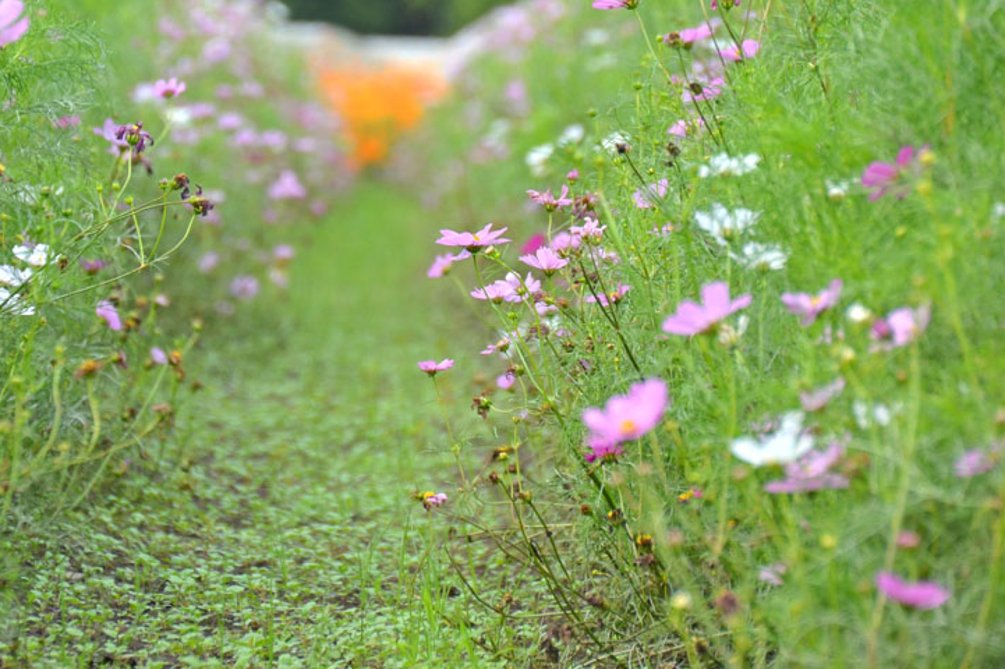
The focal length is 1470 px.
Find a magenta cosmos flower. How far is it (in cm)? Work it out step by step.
Position in the image: (704, 310)
Opposite edges: (662, 329), (746, 293)
Apparent span = √((746 − 662)² + (329 − 293)²) = 91 px
Actual span ≈ 6.5 cm
Distance from the camera = focal length × actual span / apparent span = 1470 × 6.5 / 91 = 105.0 cm
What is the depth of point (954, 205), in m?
1.050
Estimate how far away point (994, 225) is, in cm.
103.3
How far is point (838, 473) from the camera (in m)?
1.011
